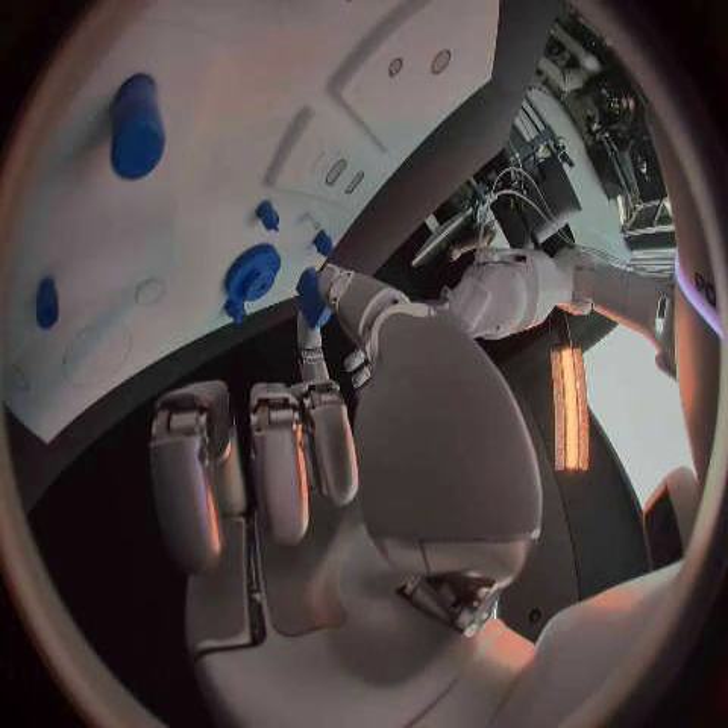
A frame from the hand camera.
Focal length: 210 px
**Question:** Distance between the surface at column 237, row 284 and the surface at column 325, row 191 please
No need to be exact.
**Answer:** The distance is about 11 centimetres.

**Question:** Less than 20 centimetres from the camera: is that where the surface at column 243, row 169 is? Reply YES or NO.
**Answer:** YES

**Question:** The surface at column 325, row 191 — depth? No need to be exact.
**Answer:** Around 16 centimetres.

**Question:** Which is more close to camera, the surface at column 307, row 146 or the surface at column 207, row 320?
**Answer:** The surface at column 307, row 146, it seems.

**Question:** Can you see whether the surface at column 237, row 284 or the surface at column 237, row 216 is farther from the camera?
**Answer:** Probably the surface at column 237, row 284.

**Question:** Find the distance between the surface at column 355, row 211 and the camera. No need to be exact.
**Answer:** Looks like 24 centimetres.

